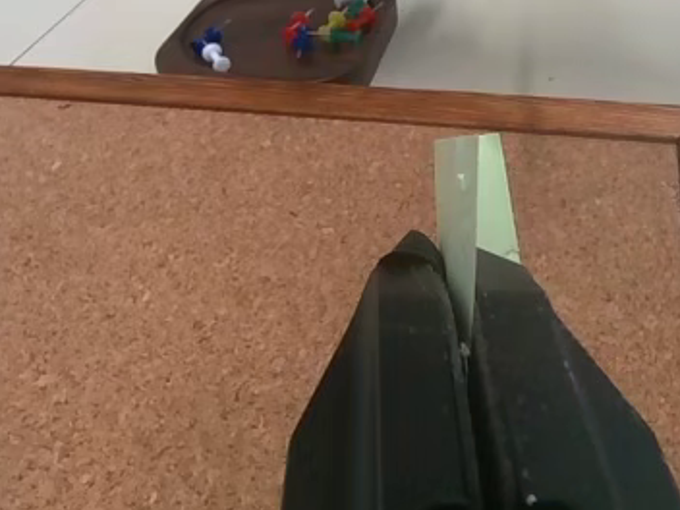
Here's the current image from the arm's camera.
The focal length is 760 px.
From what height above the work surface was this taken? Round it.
0.15 m
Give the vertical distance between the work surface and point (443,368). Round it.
0.10 m
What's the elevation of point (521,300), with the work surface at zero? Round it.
0.09 m
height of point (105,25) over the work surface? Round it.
0.00 m
